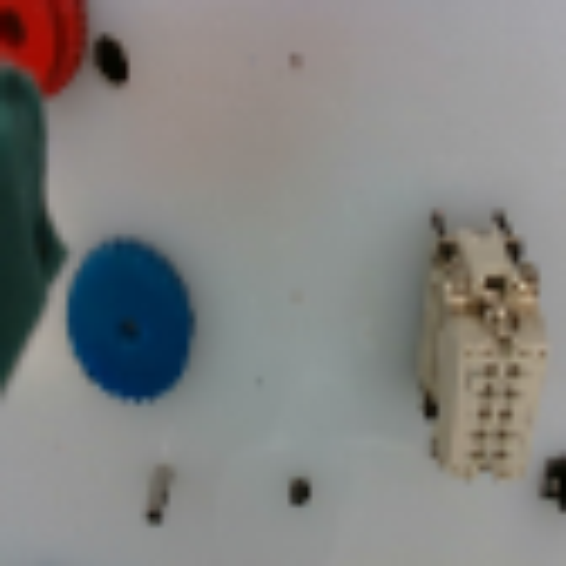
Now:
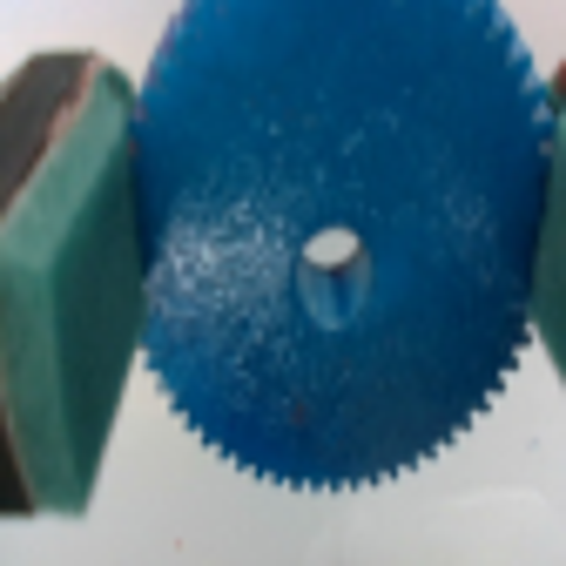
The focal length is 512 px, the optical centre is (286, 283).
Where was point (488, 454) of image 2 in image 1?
out of view
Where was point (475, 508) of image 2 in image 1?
out of view
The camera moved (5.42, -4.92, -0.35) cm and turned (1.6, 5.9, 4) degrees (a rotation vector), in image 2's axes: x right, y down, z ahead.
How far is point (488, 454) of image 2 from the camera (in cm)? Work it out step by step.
Same point in image 1: out of view, so can't triangulate
Depth by eye ≈ 30.2 cm
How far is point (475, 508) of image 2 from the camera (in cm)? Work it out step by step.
Same point in image 1: out of view, so can't triangulate
Depth by eye ≈ 30.6 cm
